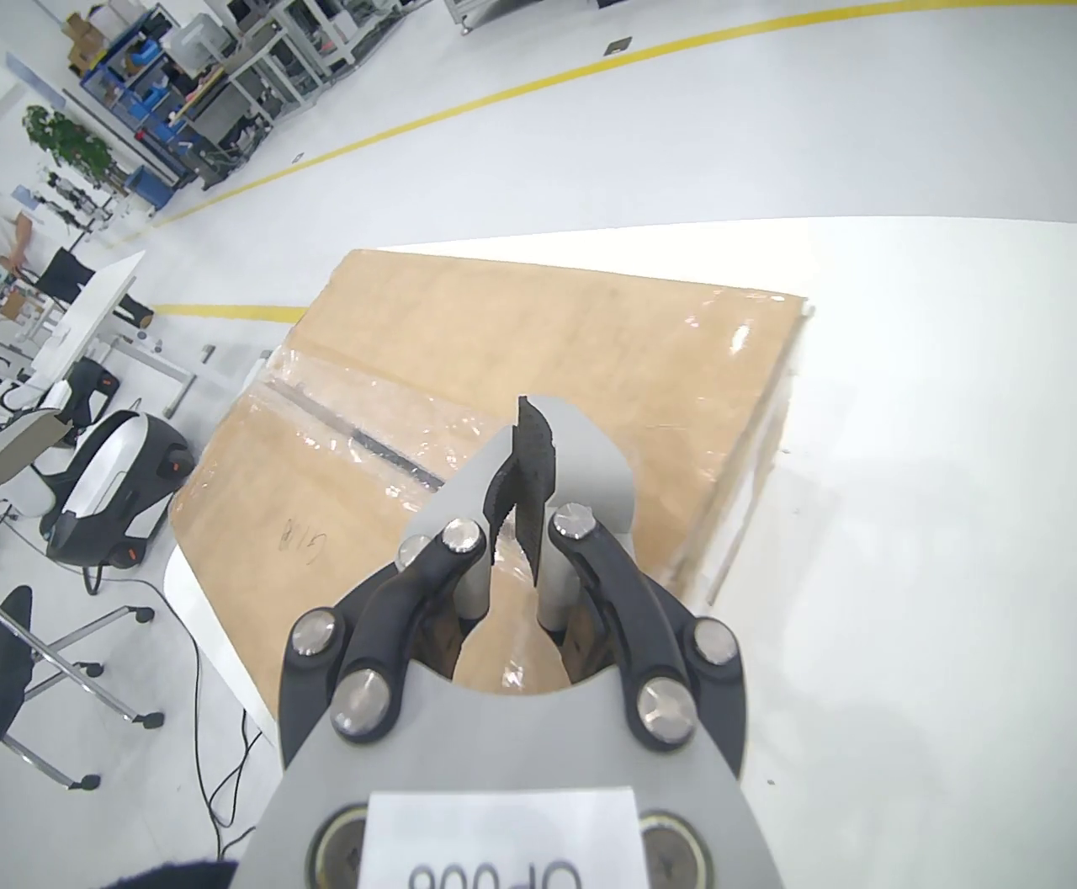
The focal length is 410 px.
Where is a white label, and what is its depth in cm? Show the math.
Location: (499, 839)
Edges: (363, 838), (642, 838)
Size in the image = 642 - 363 = 279 px
Real size ≈ 3.5 cm
Distance from the camera = focal length × real size / size in the image = 410 × 3.5 / 279 = 5.1 cm
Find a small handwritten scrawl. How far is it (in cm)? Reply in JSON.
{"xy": [303, 534], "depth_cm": 20.7}
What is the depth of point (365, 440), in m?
0.21
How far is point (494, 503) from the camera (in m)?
0.10
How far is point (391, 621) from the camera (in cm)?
6.9
